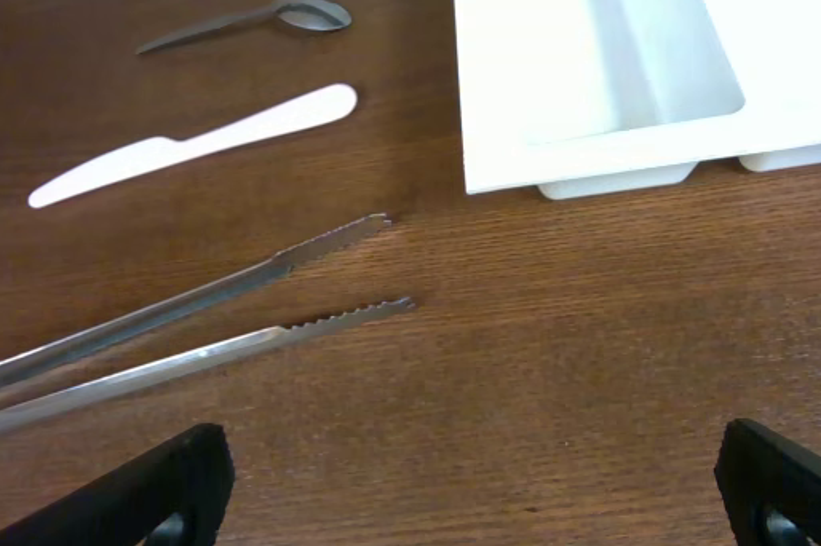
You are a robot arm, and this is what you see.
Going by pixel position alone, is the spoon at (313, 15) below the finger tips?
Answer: No.
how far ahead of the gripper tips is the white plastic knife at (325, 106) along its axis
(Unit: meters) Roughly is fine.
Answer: Still 0.19 m.
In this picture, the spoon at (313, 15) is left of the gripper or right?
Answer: The answer is left.
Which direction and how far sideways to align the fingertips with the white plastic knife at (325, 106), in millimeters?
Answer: Just about 75 mm to the left.
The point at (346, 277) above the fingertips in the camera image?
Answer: Yes.
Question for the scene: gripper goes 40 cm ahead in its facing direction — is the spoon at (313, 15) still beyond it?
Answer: no
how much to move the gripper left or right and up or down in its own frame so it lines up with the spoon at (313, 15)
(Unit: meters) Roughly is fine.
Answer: It's 0.09 m to the left and 0.07 m up in the gripper's frame.
